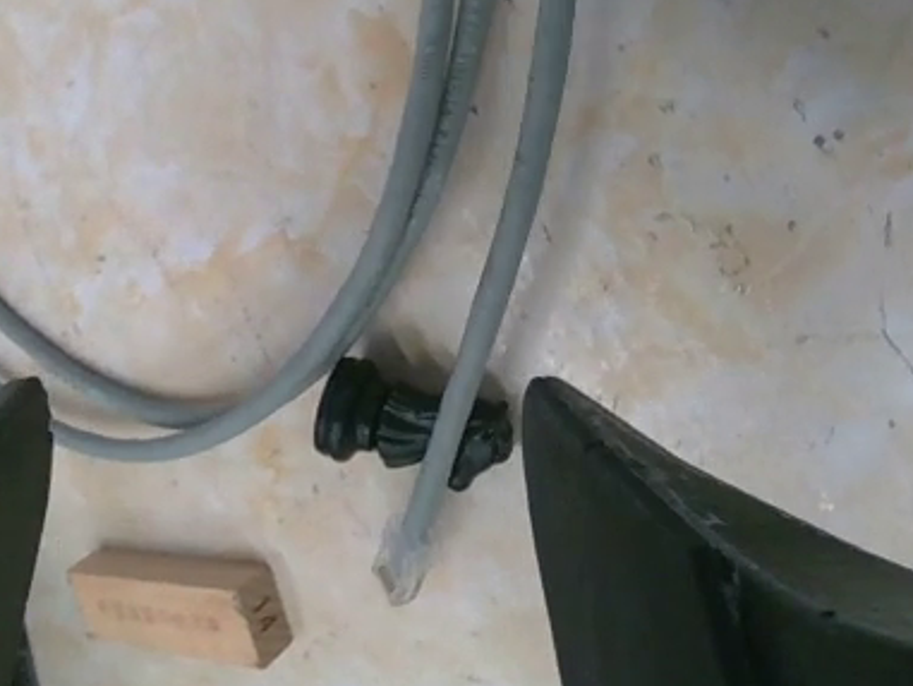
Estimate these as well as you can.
Q: Do you know how wide the wooden block located at (183,605) is in mm? A rough figure will do. Reply in plain English.
A: The wooden block located at (183,605) measures 29 mm across.
Q: please estimate depth for the wooden block located at (183,605)
(Unit: mm) A rough figure will do. Reply in plain English.
A: From where the picture was taken, the wooden block located at (183,605) is about 293 mm away.
